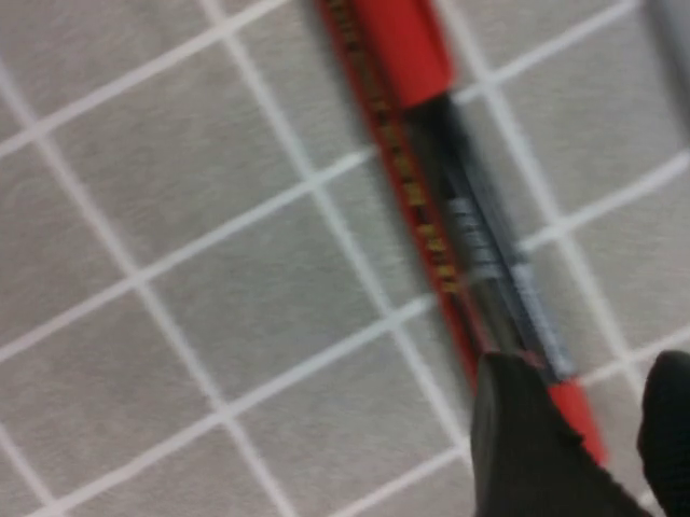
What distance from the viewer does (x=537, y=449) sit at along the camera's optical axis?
0.08 metres

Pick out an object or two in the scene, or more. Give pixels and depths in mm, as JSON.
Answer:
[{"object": "thicker black-barrelled marker", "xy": [490, 252], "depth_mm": 156}, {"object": "thin dark-red pen", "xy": [404, 183], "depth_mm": 153}]

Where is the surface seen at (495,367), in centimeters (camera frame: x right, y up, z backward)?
(2.6, -1.7, -10.8)

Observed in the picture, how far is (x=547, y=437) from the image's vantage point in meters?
0.08

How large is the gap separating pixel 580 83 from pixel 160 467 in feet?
0.45

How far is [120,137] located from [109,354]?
50 millimetres

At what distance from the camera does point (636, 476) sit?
4.35 inches

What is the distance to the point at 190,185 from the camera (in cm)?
14.9

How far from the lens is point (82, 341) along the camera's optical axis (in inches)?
6.00

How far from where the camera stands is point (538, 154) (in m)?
0.16

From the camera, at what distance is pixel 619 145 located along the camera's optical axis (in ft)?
0.52

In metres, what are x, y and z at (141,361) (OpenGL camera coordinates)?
(-0.046, -0.022, -0.155)

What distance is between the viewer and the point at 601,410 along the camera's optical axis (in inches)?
6.70

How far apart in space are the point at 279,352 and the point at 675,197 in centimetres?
10.4

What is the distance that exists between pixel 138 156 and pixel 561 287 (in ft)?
0.35
